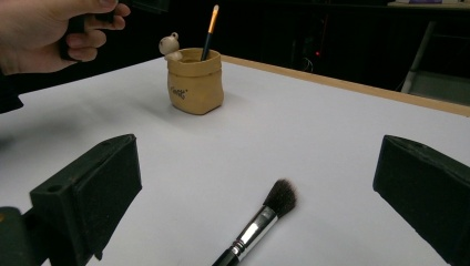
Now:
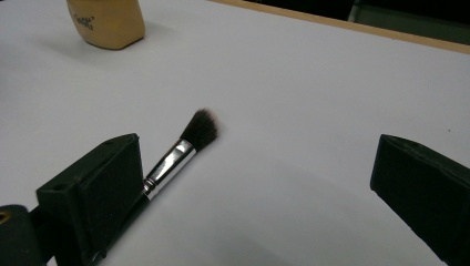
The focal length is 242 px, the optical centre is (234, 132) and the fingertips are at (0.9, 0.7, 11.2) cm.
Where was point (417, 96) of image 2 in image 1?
out of view
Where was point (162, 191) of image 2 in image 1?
[249, 253]
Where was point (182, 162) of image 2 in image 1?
[266, 228]
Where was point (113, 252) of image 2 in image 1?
out of view
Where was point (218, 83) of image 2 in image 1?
[292, 153]
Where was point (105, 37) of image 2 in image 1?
[193, 104]
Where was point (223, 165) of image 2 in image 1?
[303, 236]
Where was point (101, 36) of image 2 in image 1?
[189, 103]
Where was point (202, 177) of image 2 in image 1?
[284, 245]
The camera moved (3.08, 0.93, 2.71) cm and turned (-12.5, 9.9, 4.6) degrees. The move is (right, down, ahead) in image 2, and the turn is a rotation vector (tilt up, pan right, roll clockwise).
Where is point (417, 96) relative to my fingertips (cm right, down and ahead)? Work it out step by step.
Match in image 1: out of view, so can't triangulate
Depth: about 23.0 cm
Right of the camera: about 17.6 cm
Down from the camera: about -3.4 cm
Offset = (right, down, depth) - fingertips = (17.6, -3.4, 23.0) - (0.9, 0.7, 11.2) = (16.7, -4.1, 11.8) cm
Between the fingers? no
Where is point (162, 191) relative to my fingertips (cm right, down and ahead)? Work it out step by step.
Match in image 1: (249, 253)
Lens distortion: small
Corrected for the turn = (249, 253) rotated by (12.5, -9.9, -4.6) degrees = (214, 193)
Disparity in x = 214 - 162 = 52 px
Pixels from centre = 214 - 234 = -20 px
Depth = (focal length * move right - pixels from centre * move ahead) / disparity = (242 * 3.08 - (-20) * 2.71) / 52 = (745.36 - (-54.2)) / 52 = 799.56 / 52 = 15.4 cm
Right of the camera = (x - centre x) * depth / focal length = (162 - 234) * 15.4 / 242 = -4.6 cm
Down from the camera = (y - centre y) * depth / focal length = (191 - 132) * 15.4 / 242 = 3.8 cm
Offset = (right, down, depth) - fingertips = (-4.6, 3.8, 15.4) - (0.9, 0.7, 11.2) = (-5.5, 3.1, 4.2) cm
Between the fingers? no
